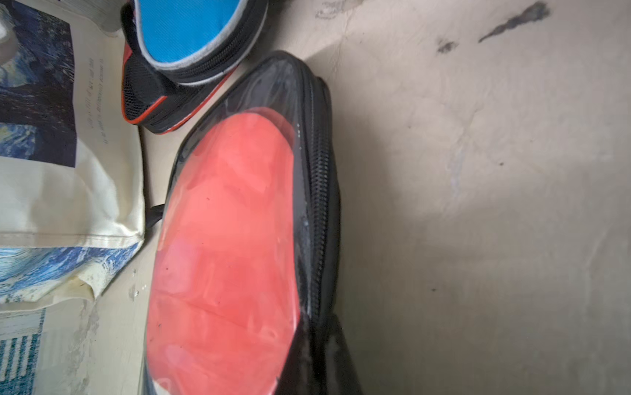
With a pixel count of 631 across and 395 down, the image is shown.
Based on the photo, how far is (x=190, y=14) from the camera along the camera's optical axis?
16.6 cm

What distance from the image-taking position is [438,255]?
11.1 cm

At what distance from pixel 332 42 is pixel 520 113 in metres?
0.115

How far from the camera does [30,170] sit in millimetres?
207

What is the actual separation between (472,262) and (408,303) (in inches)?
1.30

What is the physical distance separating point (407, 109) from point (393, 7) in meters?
0.062

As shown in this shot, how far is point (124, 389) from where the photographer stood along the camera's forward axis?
0.264 meters

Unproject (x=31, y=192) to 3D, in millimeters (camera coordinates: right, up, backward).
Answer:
(-232, 4, -204)

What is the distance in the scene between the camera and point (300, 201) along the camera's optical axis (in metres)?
0.104

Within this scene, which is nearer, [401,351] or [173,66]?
[401,351]

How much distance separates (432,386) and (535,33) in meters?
0.146

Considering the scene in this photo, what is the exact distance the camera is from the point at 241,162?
0.148 meters

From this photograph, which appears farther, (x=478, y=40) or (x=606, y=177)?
(x=478, y=40)

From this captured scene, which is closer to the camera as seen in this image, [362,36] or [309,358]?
[309,358]

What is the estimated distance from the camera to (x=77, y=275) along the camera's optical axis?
0.272 metres

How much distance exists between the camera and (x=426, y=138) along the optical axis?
0.120 m

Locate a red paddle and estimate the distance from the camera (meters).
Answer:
(228, 241), 0.138 meters

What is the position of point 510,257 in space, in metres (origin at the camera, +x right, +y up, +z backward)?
(0.076, -0.022, -0.096)
